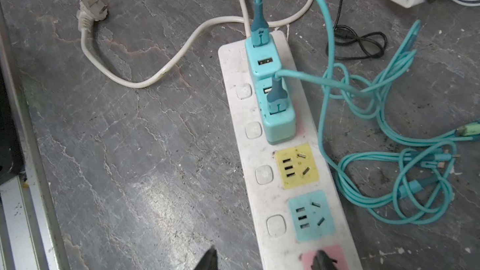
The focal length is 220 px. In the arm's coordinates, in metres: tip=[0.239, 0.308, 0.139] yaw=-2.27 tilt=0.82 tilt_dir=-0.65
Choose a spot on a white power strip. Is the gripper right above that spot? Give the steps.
White power strip: pixel (287, 231)
Going straight down, the gripper lands at: (269, 239)
Error right in the picture ~ 0.015 m
Error up in the picture ~ 0.006 m
Picture right, in the arm's axes = (cos(yaw), sin(yaw)) = (cos(-2.27), sin(-2.27)) = (-0.644, -0.765)
Picture up, in the arm's axes = (-sin(yaw), cos(yaw)) = (0.765, -0.644)
Move = error right * picture right + error up * picture up = 0.015 * (-0.644, -0.765) + 0.006 * (0.765, -0.644) = (-0.005, -0.015) m
Goal = tip + move = (0.239, 0.308) + (-0.005, -0.015) = (0.234, 0.293) m
Length of the move = sqrt((-0.005)**2 + (-0.015)**2) = 0.016 m
Lined up (within 0.02 m)? 0.016 < 0.02, so yes
